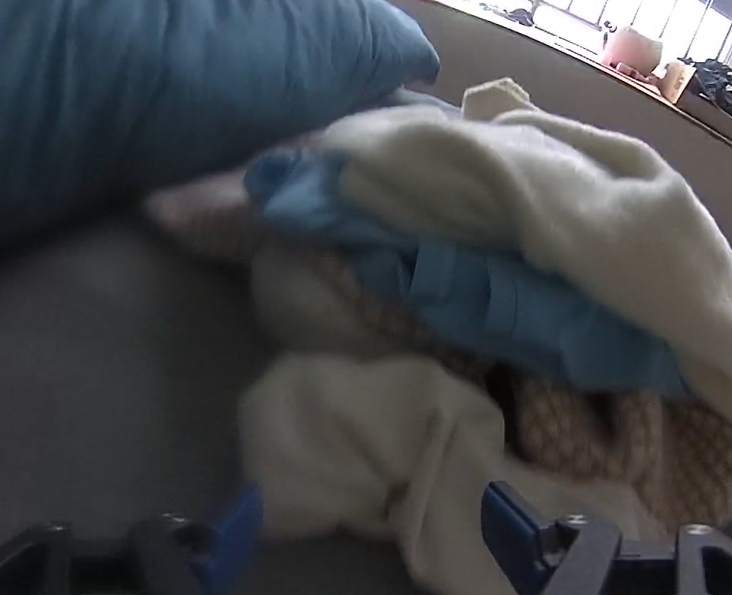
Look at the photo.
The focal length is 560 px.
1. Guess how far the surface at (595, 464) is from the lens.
approximately 29.3 cm
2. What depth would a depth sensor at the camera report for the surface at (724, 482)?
approximately 30.1 cm
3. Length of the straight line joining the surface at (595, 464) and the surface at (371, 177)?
approximately 21.4 cm
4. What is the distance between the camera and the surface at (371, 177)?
approximately 32.8 cm
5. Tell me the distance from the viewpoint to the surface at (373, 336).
approximately 32.8 cm
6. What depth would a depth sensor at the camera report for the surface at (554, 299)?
approximately 30.4 cm
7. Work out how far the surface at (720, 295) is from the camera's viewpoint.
approximately 29.5 cm
